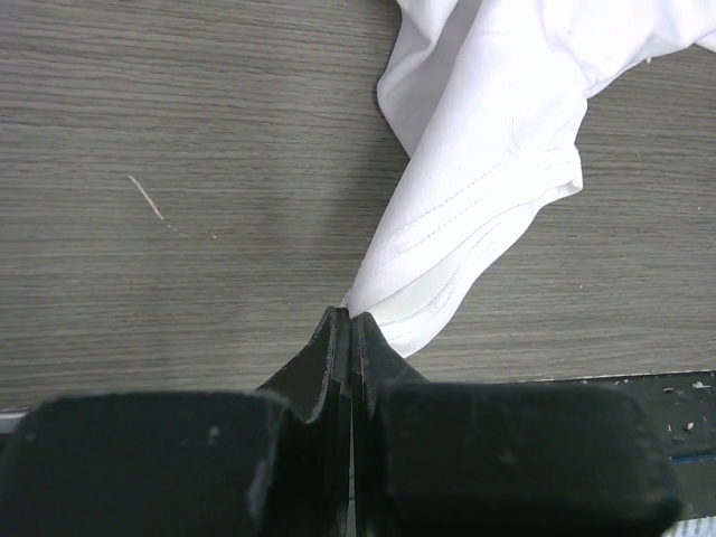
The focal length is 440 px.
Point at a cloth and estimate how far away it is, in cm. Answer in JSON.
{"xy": [493, 135], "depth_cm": 19.2}
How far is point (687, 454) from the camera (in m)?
0.294
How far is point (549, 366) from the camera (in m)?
0.261
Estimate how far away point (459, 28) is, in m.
0.198
